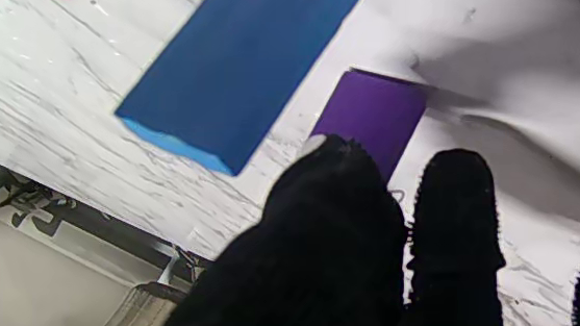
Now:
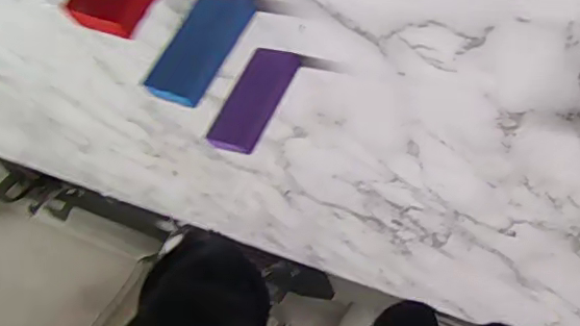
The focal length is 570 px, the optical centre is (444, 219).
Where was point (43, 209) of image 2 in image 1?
[29, 220]
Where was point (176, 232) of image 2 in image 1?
[178, 260]
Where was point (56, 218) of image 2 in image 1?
[43, 231]
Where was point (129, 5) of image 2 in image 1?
out of view
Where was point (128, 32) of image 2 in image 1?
out of view
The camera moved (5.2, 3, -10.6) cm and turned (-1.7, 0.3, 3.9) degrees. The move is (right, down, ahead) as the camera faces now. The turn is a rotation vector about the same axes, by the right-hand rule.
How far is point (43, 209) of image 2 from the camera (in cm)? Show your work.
In image 1: (29, 220)
Lens distortion: small
With the camera's turn undone = (29, 220) rotated by (1.7, -0.3, -3.9) degrees = (25, 231)
Disparity in y = 231 − 209 = 22 px
Pixels from centre = 231 − 219 = 12 px
Depth = (focal length × move down − pixels from centre × move ahead) ÷ disparity = (570 × 3 − 12 × (-10.6)) ÷ 22 = (1710 − (-127.2)) ÷ 22 = 1837.2 ÷ 22 = 83.5 cm
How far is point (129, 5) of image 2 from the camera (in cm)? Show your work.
In image 1: out of view, so can't triangulate
Estimated depth ≈ 15.6 cm
